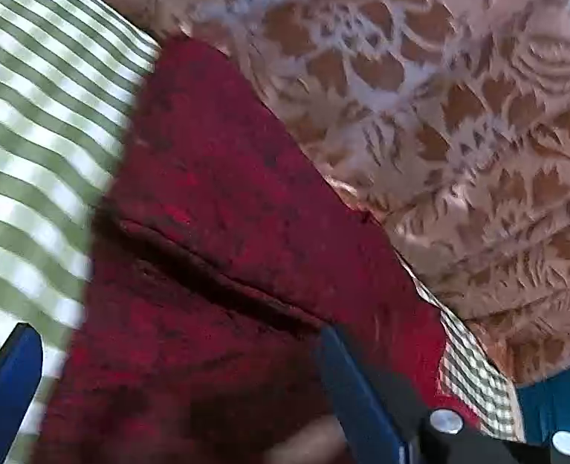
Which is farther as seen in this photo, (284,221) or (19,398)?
(284,221)

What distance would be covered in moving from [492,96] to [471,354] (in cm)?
47.9

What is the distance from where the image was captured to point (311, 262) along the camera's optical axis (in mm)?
315

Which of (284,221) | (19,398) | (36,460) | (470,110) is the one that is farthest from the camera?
(470,110)

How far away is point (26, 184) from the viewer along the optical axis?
8.09 inches

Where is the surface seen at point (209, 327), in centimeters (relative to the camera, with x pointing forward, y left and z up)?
(25.2, 4.1, -5.4)

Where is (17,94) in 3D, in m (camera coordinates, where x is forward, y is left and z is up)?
(0.228, 0.155, 0.083)

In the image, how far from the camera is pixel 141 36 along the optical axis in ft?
1.229

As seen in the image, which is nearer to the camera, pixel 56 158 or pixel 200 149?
pixel 56 158

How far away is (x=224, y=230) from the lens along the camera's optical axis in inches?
10.16

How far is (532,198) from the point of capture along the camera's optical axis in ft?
1.657

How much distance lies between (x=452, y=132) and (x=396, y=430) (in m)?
0.492

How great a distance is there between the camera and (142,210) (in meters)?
0.223

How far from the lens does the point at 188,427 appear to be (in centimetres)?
20.1

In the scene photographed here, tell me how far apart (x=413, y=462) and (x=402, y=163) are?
0.528 meters

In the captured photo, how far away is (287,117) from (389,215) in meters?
0.209

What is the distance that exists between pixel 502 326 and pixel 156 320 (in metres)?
0.806

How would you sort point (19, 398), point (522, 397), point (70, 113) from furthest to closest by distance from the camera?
point (522, 397), point (70, 113), point (19, 398)

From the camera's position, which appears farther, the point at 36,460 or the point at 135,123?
the point at 135,123

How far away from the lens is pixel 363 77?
1.530ft

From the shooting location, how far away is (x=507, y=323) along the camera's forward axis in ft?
2.693

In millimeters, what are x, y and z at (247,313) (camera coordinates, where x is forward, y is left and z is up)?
(284, 22, -51)

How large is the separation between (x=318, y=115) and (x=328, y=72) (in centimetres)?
5.9
